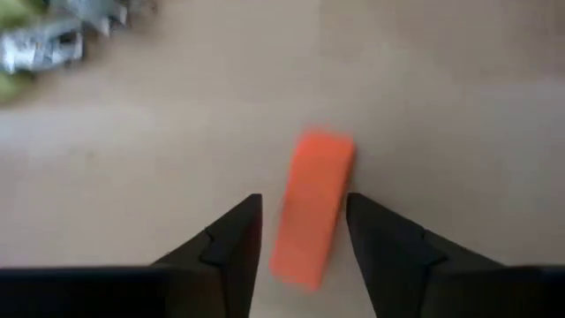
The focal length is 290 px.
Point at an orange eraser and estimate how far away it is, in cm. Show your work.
Location: (324, 153)
Edges: (292, 282), (328, 133)
Apparent size = √((328 − 292)² + (282 − 133)²) = 153 px
Real size ≈ 6.1 cm
Depth = focal length × real size / apparent size = 290 × 6.1 / 153 = 11.6 cm
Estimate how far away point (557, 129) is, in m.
0.087
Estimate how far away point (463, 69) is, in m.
0.095
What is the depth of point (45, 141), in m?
0.179
